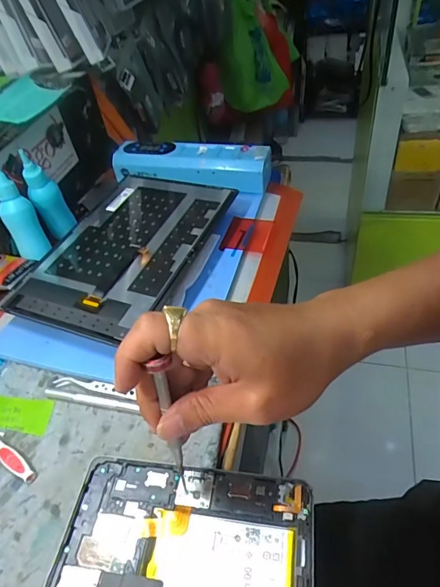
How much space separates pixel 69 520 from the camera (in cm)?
29.2

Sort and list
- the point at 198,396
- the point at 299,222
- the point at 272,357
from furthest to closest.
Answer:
the point at 299,222, the point at 198,396, the point at 272,357

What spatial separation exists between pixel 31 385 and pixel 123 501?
0.144m

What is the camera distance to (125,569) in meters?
0.268

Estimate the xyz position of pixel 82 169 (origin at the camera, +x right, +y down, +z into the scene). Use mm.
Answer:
(-194, -175, 590)

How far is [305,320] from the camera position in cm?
25.3

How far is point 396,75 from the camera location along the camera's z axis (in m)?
0.852

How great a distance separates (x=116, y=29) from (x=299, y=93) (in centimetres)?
149.0

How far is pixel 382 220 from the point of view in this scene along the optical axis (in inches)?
41.21

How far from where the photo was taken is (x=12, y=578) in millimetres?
279

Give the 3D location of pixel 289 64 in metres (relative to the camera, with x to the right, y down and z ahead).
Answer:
(0.297, -0.976, 1.787)

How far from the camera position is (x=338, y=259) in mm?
1655

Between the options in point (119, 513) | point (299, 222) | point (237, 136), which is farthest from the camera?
point (237, 136)

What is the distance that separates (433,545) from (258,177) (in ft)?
1.498

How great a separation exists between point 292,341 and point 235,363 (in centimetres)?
3.6

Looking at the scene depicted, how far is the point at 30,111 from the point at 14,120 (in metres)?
0.023

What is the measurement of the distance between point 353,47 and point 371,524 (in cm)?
226.9

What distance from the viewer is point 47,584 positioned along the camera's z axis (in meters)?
0.267

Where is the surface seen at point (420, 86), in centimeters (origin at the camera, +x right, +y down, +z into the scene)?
(44.7, -46.1, 93.5)

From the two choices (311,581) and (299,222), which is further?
(299,222)

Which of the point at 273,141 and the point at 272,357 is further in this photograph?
the point at 273,141

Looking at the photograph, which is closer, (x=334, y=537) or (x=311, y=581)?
(x=311, y=581)

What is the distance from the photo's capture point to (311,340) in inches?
9.58
